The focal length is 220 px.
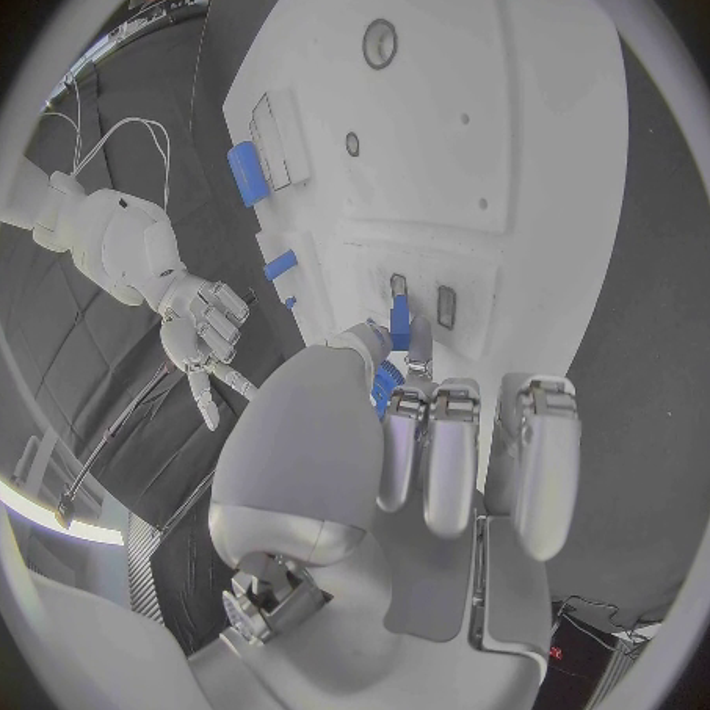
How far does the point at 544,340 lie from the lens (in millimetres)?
85

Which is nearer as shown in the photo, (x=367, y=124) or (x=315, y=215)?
(x=367, y=124)

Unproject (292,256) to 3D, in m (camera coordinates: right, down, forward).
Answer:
(-0.070, -0.088, 0.222)

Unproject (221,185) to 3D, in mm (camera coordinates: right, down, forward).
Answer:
(-293, -296, 357)

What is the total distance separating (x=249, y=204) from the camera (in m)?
0.21

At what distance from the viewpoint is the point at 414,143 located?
0.08 metres

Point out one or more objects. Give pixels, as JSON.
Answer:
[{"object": "small blue peg", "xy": [397, 318]}]

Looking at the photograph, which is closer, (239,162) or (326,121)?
(326,121)

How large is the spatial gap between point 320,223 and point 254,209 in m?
0.17

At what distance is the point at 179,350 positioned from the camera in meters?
0.20

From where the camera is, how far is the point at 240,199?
1.035 feet

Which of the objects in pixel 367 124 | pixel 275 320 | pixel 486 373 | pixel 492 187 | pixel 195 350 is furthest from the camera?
pixel 275 320

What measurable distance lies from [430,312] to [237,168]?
0.784 feet

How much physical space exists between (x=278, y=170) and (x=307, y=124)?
4.3cm

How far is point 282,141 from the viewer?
0.14 m

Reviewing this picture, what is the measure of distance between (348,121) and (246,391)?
251 mm

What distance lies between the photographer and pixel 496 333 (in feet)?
0.35

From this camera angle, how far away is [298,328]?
0.41 m
